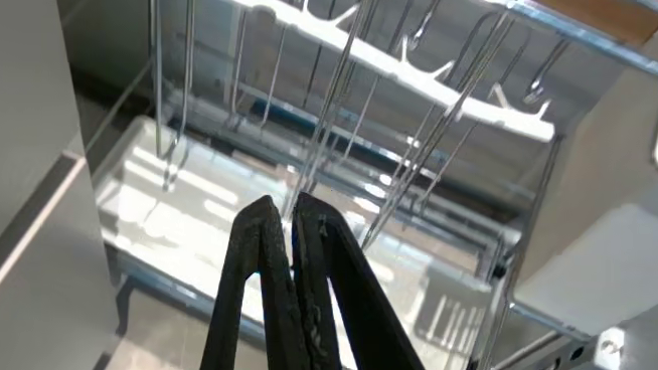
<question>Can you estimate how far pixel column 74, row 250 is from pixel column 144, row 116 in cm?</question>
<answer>About 30.7 cm, straight-line.</answer>
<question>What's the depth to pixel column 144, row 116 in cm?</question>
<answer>Pixel column 144, row 116 sits about 76.1 cm away.</answer>
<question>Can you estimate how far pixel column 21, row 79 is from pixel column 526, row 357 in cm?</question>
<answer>Approximately 45.7 cm.</answer>
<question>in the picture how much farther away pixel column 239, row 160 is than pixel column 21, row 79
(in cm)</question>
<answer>Just about 45.1 cm.</answer>
